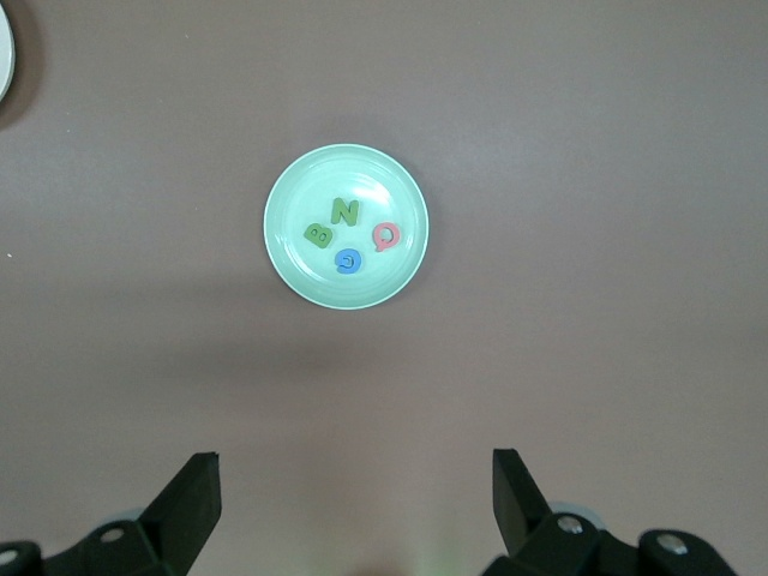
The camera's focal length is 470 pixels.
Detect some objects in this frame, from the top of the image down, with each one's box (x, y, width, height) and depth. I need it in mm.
- mint green plate: [264, 144, 164, 166], 578 mm
- green letter N: [331, 198, 28, 29], 575 mm

